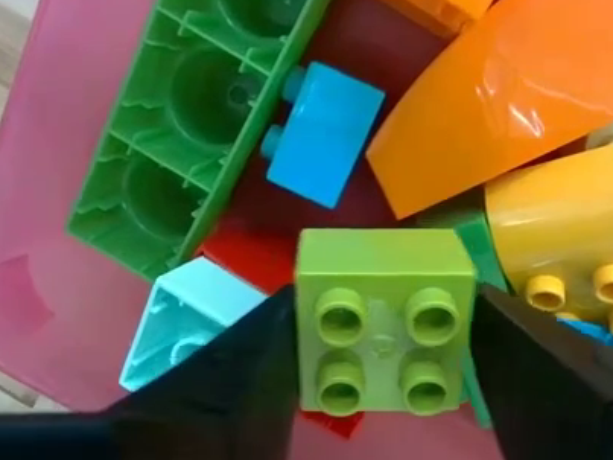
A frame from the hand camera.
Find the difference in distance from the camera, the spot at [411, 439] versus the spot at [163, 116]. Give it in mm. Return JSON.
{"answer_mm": 47}

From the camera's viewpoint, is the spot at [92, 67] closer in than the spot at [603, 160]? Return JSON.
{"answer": false}

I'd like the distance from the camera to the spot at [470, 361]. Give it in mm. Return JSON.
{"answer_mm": 101}

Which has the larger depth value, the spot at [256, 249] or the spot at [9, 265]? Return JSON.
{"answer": "spot at [9, 265]"}

